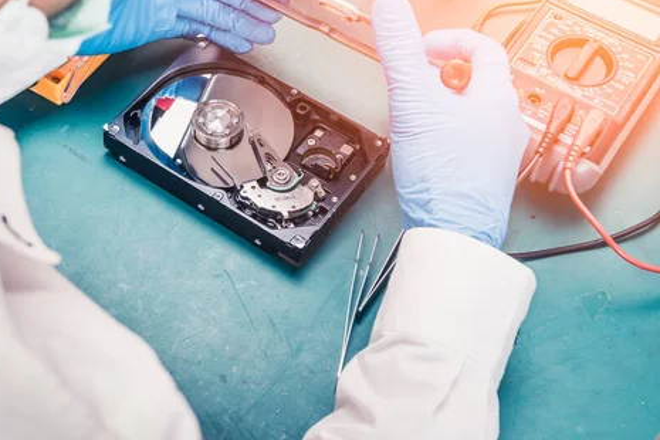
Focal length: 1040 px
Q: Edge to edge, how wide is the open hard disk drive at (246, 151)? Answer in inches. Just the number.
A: 3.8
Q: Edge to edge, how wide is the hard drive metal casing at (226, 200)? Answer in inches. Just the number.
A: 3.8
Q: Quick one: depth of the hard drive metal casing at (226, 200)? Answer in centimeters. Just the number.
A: 63.2
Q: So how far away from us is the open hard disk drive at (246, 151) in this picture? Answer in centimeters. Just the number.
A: 65.9
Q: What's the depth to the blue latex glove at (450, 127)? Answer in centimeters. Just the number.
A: 64.3
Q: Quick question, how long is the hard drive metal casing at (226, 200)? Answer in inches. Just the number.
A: 6.2
